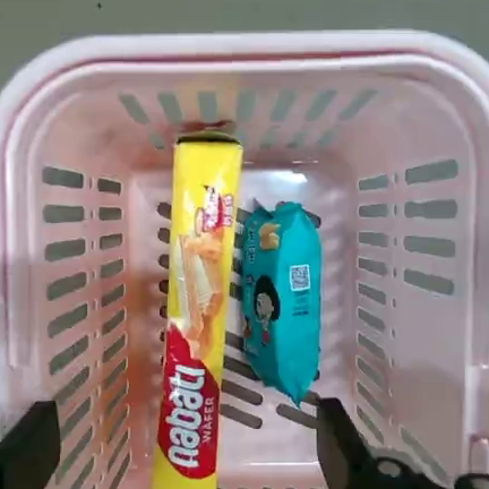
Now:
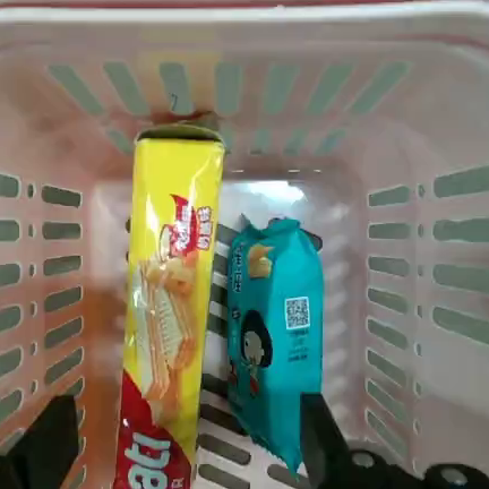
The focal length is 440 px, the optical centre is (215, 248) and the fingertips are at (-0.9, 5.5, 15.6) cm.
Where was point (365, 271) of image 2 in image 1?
[355, 243]
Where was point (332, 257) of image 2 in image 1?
[329, 233]
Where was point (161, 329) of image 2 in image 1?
[196, 286]
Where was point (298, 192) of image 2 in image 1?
[301, 179]
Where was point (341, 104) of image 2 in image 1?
[331, 114]
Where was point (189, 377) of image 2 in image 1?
[218, 322]
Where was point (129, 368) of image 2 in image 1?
[172, 316]
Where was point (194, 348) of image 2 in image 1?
[221, 301]
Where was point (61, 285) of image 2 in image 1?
[110, 257]
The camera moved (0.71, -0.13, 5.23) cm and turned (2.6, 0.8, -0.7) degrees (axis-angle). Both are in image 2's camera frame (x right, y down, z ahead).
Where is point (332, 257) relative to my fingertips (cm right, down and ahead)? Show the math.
In image 1: (329, 233)
Lens distortion: small
With the camera's turn undone = (329, 233) rotated by (-2.6, -0.8, 0.7) degrees = (322, 254)
Shift in x = 322 - 332 = -10 px
Pixels from centre = 322 - 215 = 107 px
Depth = (focal length * move right - pixels from centre * move ahead) / shift = (440 * 0.71 - 107 * 5.23) / (-10) = (312.4 - 559.61) / (-10) = -247.21 / (-10) = 24.7 cm
Right of the camera = (x - centre x) * depth / focal length = (332 - 215) * 24.7 / 440 = 6.6 cm
Down from the camera = (y - centre y) * depth / focal length = (257 - 248) * 24.7 / 440 = 0.5 cm
Offset = (right, down, depth) - fingertips = (6.6, 0.5, 24.7) - (-0.9, 5.5, 15.6) = (7.5, -5.0, 9.1) cm
Would the fingertips close on that exact spot? no
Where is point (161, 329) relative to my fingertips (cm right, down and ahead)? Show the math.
In image 1: (196, 286)
Lens distortion: small
With the camera's turn undone = (196, 286) rotated by (-2.6, -0.8, 0.7) degrees = (189, 306)
Shift in x = 189 - 161 = 28 px
Pixels from centre = 189 - 215 = -26 px
Depth = (focal length * move right - pixels from centre * move ahead) / shift = (440 * 0.71 - (-26) * 5.23) / 28 = (312.4 - (-135.98)) / 28 = 448.38 / 28 = 16.0 cm
Right of the camera = (x - centre x) * depth / focal length = (161 - 215) * 16.0 / 440 = -2.0 cm
Down from the camera = (y - centre y) * depth / focal length = (329 - 248) * 16.0 / 440 = 2.9 cm
Offset = (right, down, depth) - fingertips = (-2.0, 2.9, 16.0) - (-0.9, 5.5, 15.6) = (-1.1, -2.6, 0.4) cm
Would the fingertips close on that exact spot? no
